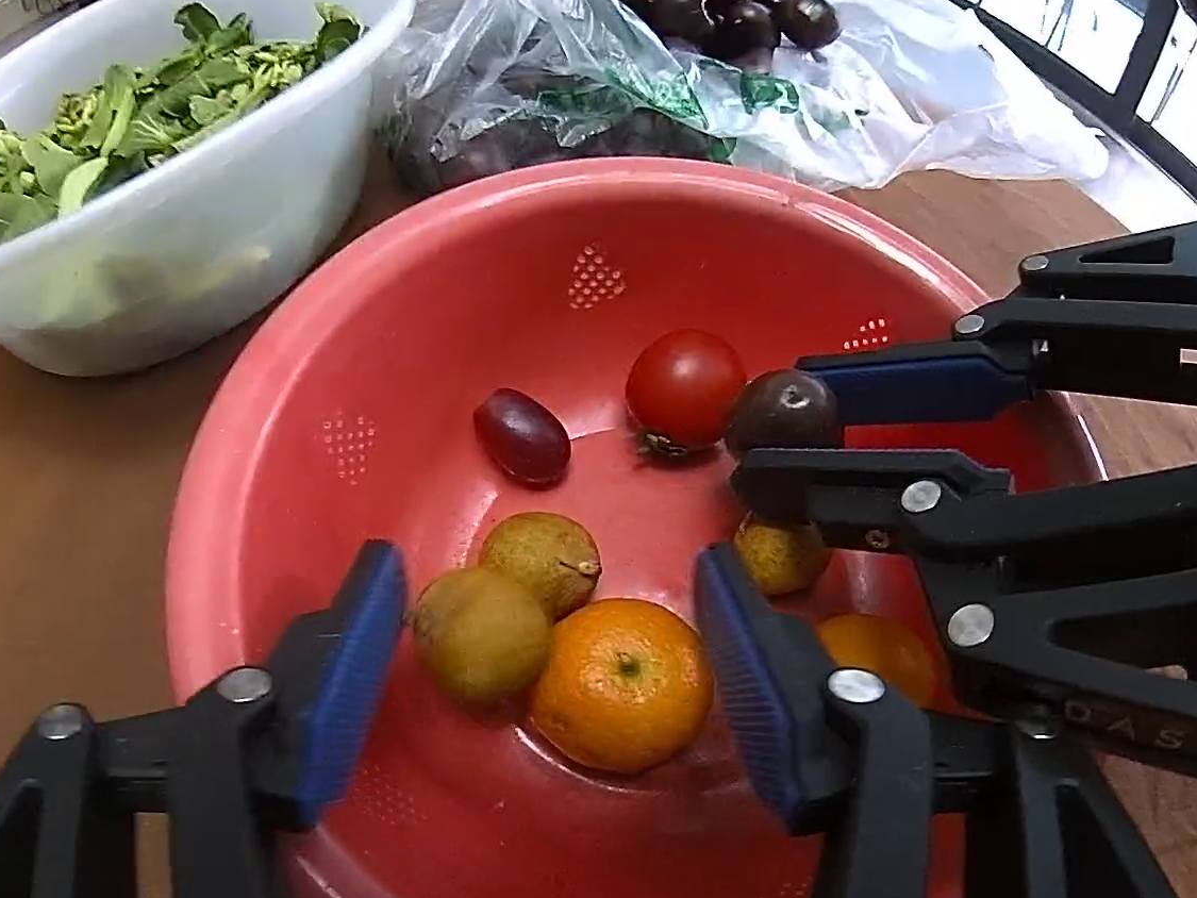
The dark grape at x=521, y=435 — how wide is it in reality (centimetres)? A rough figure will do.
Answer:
~2 cm.
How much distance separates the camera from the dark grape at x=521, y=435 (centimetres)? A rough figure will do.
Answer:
~16 cm.
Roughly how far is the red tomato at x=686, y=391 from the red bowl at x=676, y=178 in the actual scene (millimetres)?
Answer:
~55 mm.
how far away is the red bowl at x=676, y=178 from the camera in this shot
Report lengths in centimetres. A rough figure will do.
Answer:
~16 cm.
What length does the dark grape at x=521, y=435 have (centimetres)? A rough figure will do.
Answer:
~3 cm.
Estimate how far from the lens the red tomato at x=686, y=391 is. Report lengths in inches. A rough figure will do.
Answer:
~6 in.
